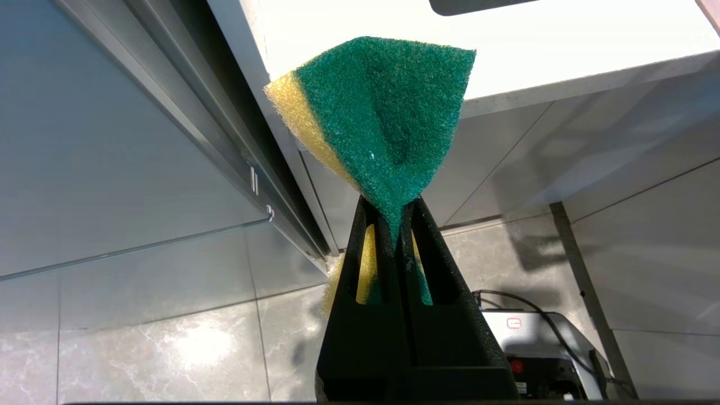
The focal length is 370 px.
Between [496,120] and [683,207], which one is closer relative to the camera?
[496,120]

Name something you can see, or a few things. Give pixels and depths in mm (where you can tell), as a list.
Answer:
- green-and-yellow sponge [378, 121]
- tiled floor [169, 349]: 1045 mm

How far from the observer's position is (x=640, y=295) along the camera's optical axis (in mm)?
894

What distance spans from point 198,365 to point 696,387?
1.223 metres

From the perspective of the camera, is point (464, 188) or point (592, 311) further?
point (592, 311)

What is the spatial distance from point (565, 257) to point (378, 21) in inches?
41.63

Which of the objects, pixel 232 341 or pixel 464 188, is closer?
pixel 464 188

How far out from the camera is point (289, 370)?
1.026 meters

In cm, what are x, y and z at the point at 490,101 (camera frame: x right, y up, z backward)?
(12.7, 10.6, -36.5)

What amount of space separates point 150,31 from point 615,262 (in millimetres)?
1110

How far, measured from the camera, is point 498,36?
0.374 metres

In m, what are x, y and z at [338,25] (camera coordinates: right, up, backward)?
(-0.024, 0.185, -0.371)

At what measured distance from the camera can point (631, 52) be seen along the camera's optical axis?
369 millimetres

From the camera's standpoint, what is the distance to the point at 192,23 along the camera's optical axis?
0.234 metres

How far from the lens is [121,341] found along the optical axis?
1050 mm

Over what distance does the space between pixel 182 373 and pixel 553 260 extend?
1.154 m

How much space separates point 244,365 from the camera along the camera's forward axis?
1.030 meters

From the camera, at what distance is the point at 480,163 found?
592 millimetres
